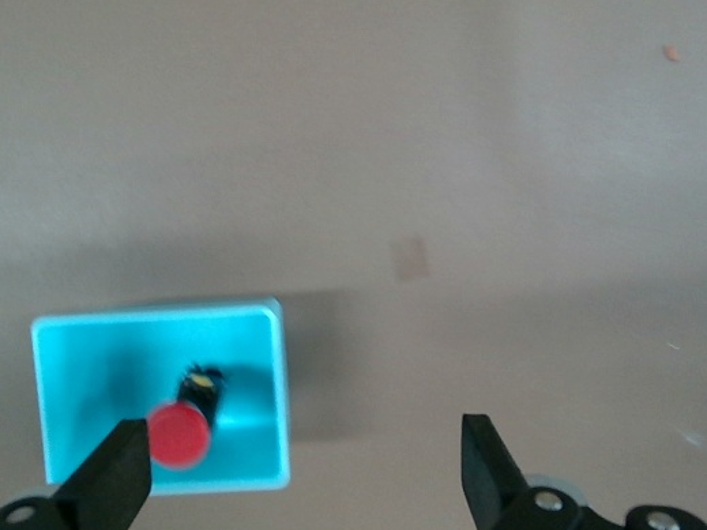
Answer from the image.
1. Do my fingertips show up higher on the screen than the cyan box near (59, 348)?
No.
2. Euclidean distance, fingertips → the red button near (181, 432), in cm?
16.2 centimeters away.
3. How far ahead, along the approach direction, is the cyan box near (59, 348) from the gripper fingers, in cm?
15.6 centimeters more.
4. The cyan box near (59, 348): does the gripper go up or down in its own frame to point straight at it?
The gripper should go down.
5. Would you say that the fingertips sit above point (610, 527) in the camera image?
Yes.
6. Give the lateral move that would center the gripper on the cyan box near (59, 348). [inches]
Just about 6.4 inches to the left.
